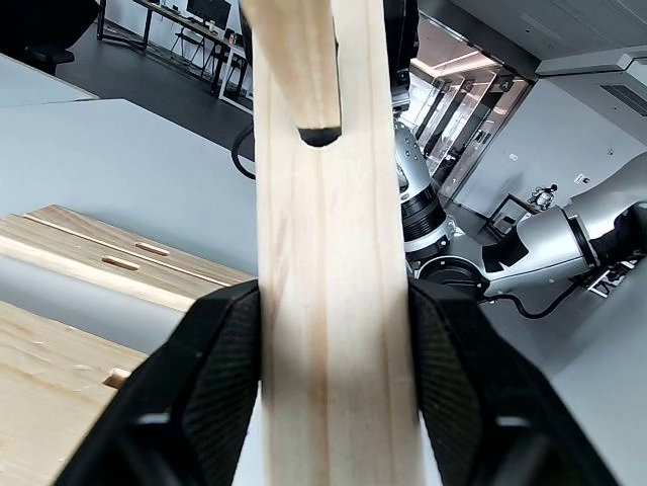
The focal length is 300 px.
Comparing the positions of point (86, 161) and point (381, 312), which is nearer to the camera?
point (381, 312)

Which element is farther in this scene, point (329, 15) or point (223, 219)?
point (223, 219)

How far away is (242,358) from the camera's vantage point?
7.3cm

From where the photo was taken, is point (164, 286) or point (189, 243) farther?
point (189, 243)

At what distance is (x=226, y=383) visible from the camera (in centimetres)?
6.6

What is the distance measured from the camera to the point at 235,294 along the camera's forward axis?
0.077 metres

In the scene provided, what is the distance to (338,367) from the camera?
0.263 ft

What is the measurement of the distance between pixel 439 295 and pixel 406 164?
23.9cm

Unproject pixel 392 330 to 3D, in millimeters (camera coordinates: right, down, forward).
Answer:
(16, 17, 81)

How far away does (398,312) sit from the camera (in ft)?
0.269

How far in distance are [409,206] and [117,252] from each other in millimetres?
283

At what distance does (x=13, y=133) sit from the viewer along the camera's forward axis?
40.4 centimetres

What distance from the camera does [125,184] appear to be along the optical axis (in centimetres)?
42.4

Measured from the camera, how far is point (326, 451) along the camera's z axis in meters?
0.077

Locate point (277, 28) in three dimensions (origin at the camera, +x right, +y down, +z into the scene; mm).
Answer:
(-11, -48, 62)

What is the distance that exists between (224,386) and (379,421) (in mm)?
39

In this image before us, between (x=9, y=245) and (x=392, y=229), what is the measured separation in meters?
0.335

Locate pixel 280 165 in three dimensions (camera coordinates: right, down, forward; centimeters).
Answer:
(-1.5, -3.0, 9.1)

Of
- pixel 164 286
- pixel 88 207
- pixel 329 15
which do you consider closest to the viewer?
pixel 329 15

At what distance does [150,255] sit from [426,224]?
0.910 ft

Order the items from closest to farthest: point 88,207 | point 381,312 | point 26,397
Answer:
point 381,312 < point 26,397 < point 88,207

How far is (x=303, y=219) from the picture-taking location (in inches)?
3.46

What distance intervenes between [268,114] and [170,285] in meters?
0.247
